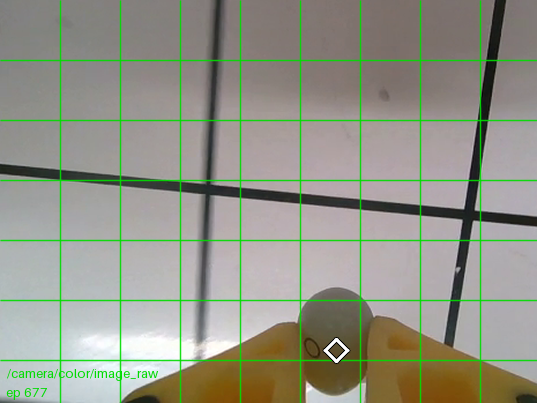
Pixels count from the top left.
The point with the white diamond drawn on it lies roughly 9 mm from the fingertips.
